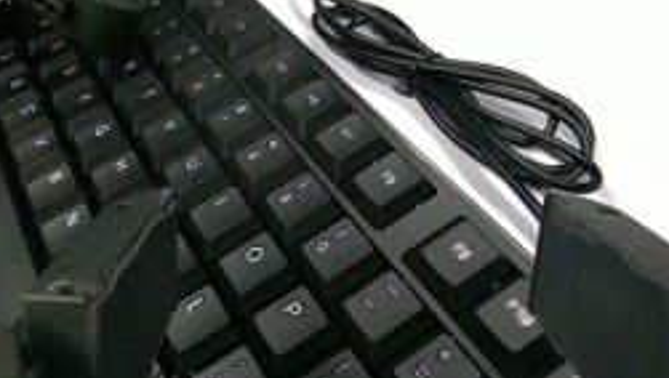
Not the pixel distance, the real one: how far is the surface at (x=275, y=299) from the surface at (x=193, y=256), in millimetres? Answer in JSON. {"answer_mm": 27}
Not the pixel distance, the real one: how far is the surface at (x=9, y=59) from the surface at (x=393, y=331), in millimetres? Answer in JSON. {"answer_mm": 180}
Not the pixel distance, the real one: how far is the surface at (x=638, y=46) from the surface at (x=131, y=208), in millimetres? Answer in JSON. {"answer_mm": 182}
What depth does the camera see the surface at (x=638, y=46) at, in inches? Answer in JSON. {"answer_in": 7.9}
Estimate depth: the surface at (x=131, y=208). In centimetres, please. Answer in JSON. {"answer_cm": 8.4}
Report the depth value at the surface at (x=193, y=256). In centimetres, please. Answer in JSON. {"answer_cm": 14.9}
